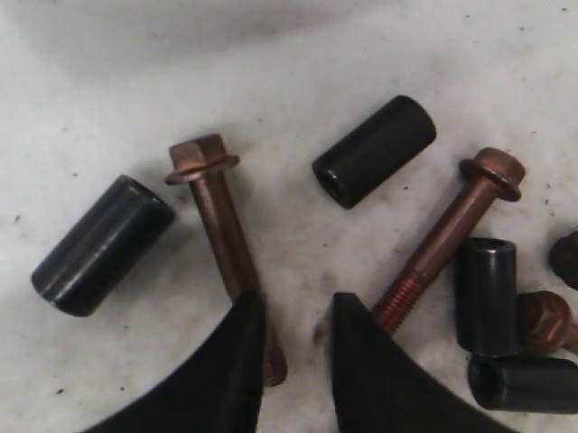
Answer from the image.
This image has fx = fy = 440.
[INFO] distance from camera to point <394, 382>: 7.4 centimetres
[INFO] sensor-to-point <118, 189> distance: 11.0 centimetres
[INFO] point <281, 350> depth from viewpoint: 13.3 centimetres
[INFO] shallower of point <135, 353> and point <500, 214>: point <135, 353>
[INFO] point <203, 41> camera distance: 12.2 centimetres
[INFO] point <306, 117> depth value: 13.1 centimetres
